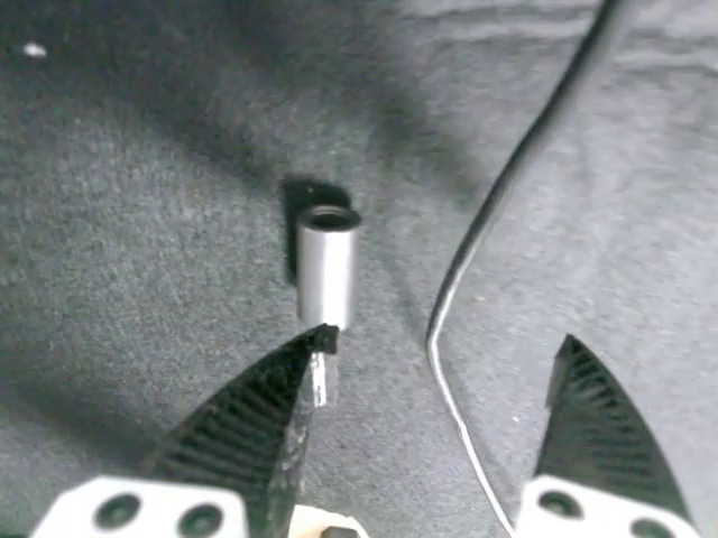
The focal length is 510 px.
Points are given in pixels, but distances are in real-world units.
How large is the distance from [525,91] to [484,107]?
11 millimetres

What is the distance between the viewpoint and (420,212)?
0.159m

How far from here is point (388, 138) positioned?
0.147m

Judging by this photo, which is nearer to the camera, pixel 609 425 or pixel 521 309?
pixel 609 425

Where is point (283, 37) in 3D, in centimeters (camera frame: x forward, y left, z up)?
(13.5, 1.8, 5.9)

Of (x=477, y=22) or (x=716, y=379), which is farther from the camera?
(x=716, y=379)

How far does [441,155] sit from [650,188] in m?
0.063

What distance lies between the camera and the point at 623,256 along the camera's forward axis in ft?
0.536

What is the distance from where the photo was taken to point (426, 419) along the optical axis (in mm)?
203

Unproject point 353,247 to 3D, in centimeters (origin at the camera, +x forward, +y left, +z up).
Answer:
(15.0, 0.0, 0.4)

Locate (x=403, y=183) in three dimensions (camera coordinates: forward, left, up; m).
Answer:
(0.154, -0.015, 0.024)

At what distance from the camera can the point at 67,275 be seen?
0.576ft

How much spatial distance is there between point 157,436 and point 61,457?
0.047m

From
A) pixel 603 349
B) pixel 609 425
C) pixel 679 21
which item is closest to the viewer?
pixel 609 425

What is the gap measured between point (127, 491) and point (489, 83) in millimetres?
125

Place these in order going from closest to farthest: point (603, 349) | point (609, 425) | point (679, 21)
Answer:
point (609, 425), point (679, 21), point (603, 349)

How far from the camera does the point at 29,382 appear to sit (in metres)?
0.201

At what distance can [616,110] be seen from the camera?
140mm

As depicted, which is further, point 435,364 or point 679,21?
point 435,364

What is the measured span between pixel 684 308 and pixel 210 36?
0.172 meters

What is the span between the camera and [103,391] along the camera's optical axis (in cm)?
20.2

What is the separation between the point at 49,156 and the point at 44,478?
0.514 feet

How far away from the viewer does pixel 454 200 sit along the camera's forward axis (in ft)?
0.512
